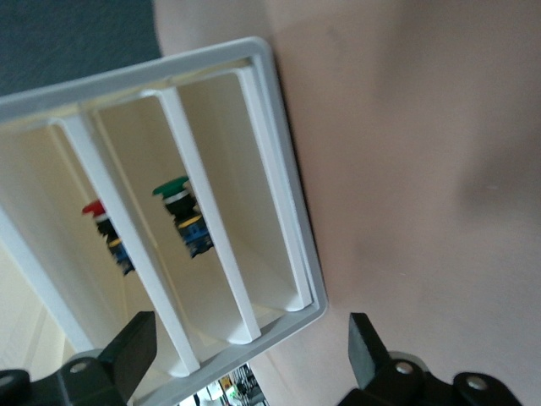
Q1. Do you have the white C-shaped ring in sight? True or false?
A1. false

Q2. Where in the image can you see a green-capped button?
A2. (x=183, y=221)

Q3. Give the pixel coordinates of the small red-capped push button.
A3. (x=106, y=233)

